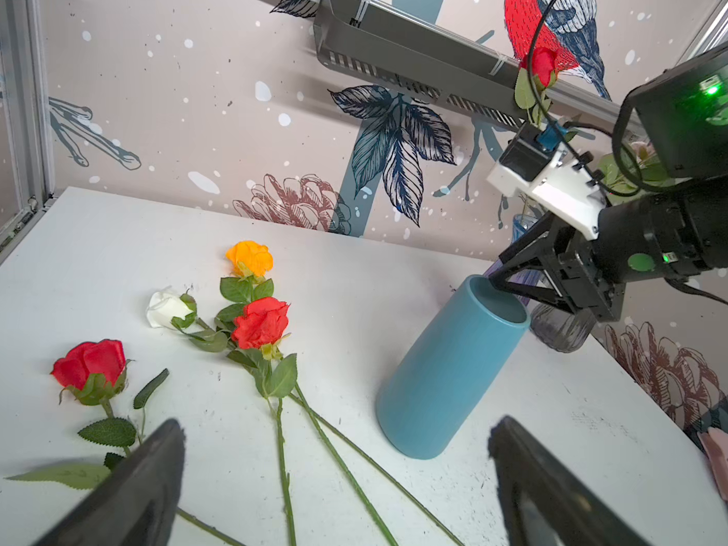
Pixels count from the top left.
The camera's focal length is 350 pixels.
From the viewpoint of someone facing the lens, which side is the red rose at x=260, y=325 on when compared to the blue vase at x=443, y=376, left or right?
=> Right
From the camera's view, which side of the white rose at x=167, y=307 should I push, left or right, to slide it toward the blue vase?
=> Left
Turn this picture through a half turn: is the white rose at x=167, y=307 then on the left or right of it?
=> Right
